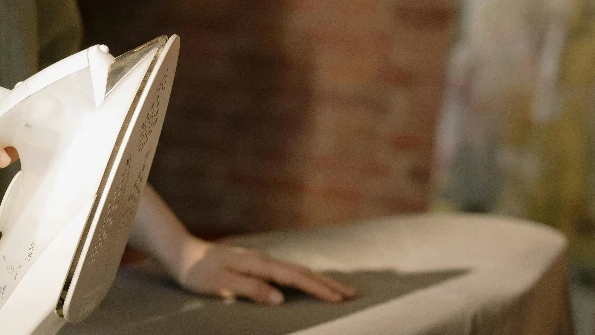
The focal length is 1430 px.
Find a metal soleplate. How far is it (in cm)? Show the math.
Position in the image: (120, 189)
Edges: (74, 321), (174, 35)
Span in the image = √((174 − 74)² + (321 − 35)²) = 303 px
Actual span ≈ 20.3 cm
Distance from the camera = focal length × actual span / span in the image = 1430 × 20.3 / 303 = 95.8 cm
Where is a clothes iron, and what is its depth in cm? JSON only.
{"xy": [46, 212], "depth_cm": 96.0}
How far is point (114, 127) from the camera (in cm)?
93.4
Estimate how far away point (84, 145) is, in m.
0.947
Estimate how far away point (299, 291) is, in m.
1.316
